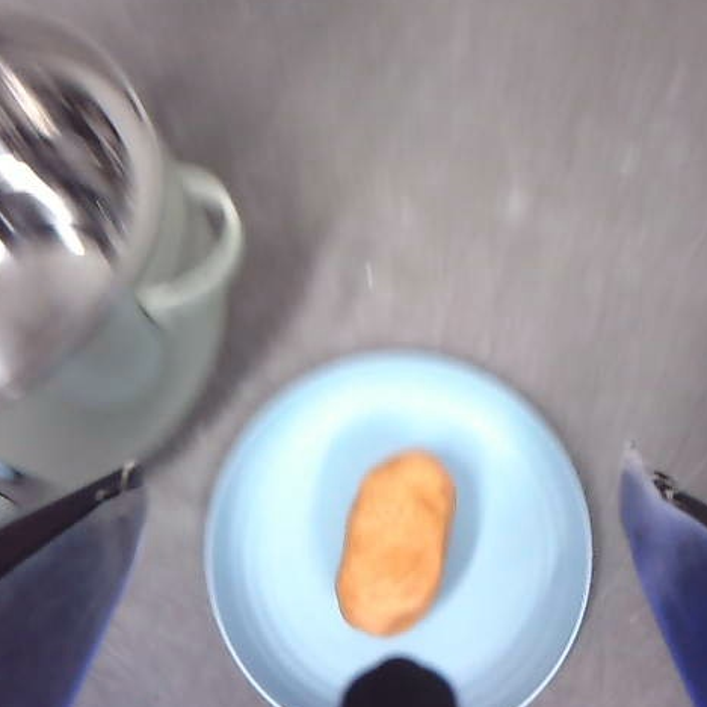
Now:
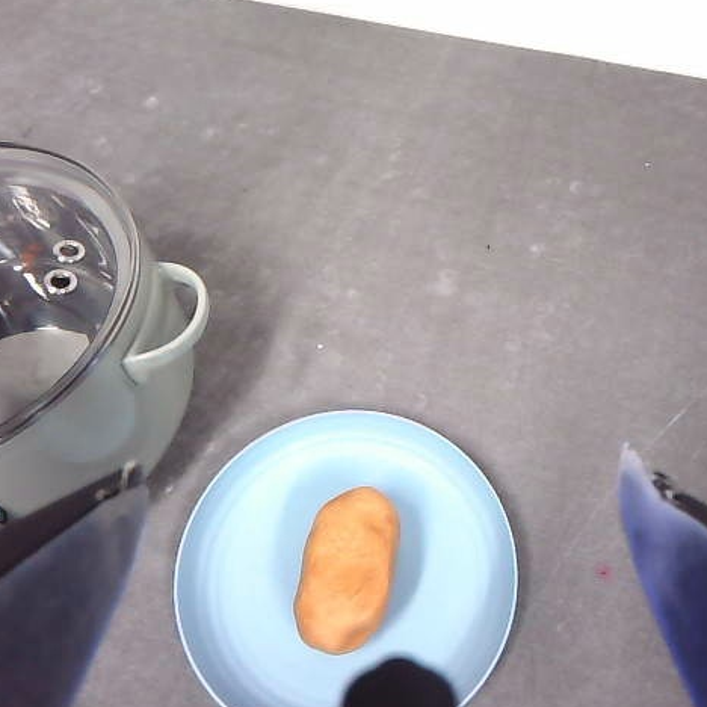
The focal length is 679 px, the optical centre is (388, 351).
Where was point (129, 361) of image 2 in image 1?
[151, 303]
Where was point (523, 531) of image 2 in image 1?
[597, 505]
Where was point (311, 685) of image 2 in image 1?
[355, 664]
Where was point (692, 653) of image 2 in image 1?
on the gripper
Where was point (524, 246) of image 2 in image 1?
[614, 159]
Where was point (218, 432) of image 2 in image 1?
[252, 371]
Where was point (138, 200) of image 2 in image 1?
[159, 86]
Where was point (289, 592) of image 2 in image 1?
[331, 560]
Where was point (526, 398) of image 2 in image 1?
[607, 346]
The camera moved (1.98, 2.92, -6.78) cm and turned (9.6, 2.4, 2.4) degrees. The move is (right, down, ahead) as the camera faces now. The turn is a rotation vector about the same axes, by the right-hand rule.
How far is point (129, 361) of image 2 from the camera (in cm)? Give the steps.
Match in image 1: (151, 303)
Lens distortion: small
Corrected for the turn = (151, 303) rotated by (-9.6, -2.4, -2.4) degrees = (118, 428)
Disparity in y = 428 - 361 = 67 px
Pixels from centre = 428 - 351 = 77 px
Depth = (focal length * move down - pixels from centre * move ahead) / disparity = (679 * 2.92 - 77 * (-6.78)) / 67 = (1982.68 - (-522.06)) / 67 = 2504.74 / 67 = 37.4 cm
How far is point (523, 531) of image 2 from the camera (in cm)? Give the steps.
Match in image 1: (597, 505)
Lens distortion: small
Corrected for the turn = (597, 505) rotated by (-9.6, -2.4, -2.4) degrees = (585, 619)
Disparity in y = 619 - 531 = 88 px
Pixels from centre = 619 - 351 = 268 px
Depth = (focal length * move down - pixels from centre * move ahead) / disparity = (679 * 2.92 - 268 * (-6.78)) / 88 = (1982.68 - (-1817.04)) / 88 = 3799.72 / 88 = 43.2 cm
